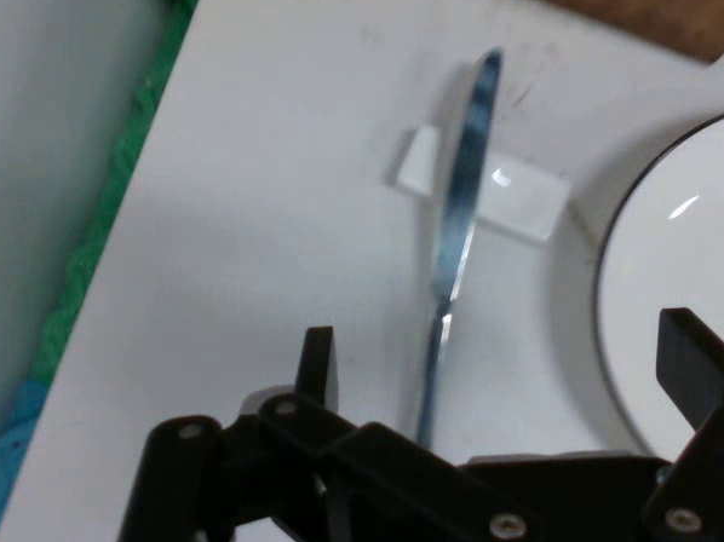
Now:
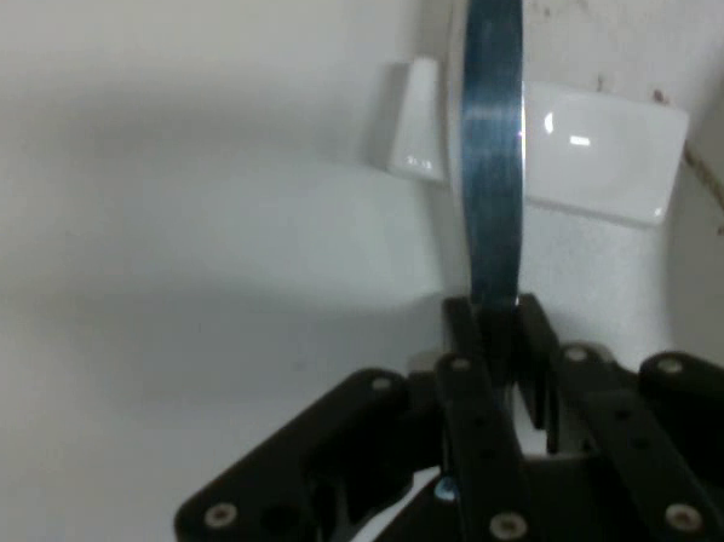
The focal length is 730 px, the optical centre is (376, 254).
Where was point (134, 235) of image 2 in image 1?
[235, 202]
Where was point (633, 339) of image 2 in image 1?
[526, 318]
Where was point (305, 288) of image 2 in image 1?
[331, 252]
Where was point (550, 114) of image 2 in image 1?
[497, 170]
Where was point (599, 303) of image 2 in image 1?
[509, 292]
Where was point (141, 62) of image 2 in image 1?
[263, 103]
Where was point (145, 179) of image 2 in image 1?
[249, 170]
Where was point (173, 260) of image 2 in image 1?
[255, 221]
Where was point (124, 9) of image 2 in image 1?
[260, 72]
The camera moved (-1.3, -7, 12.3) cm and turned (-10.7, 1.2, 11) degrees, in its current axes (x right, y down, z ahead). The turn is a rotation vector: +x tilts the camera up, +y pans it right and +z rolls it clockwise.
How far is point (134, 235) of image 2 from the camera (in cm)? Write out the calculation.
Match in image 1: (235, 202)
Lens distortion: small
Without the rotation = (235, 202) rotated by (10.7, -1.2, -11) degrees = (194, 93)
Shift in y = 93 - 235 = -142 px
Pixels from centre = 93 - 254 = -161 px
Depth = (focal length · move down - pixels from centre · move ahead) / shift = (730 · (-7) - (-161) · 12.3) / (-142) = (-5110 - (-1980.3)) / (-142) = -3129.7 / (-142) = 22.0 cm
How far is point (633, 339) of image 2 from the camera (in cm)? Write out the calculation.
Match in image 1: (526, 318)
Lens distortion: small
Without the rotation = (526, 318) rotated by (10.7, -1.2, -11) degrees = (507, 154)
Shift in y = 154 - 339 = -185 px
Pixels from centre = 154 - 254 = -100 px
Depth = (focal length · move down - pixels from centre · move ahead) / shift = (730 · (-7) - (-100) · 12.3) / (-185) = (-5110 - (-1230)) / (-185) = -3880 / (-185) = 21.0 cm
